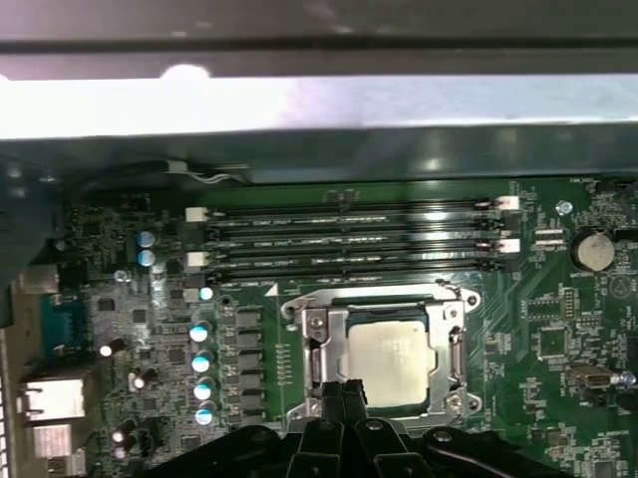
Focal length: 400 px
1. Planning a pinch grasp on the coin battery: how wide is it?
I'd say 2.3 centimetres.
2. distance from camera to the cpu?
It's roughly 19.8 centimetres from the lens.
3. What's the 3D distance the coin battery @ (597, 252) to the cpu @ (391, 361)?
About 12.3 centimetres apart.
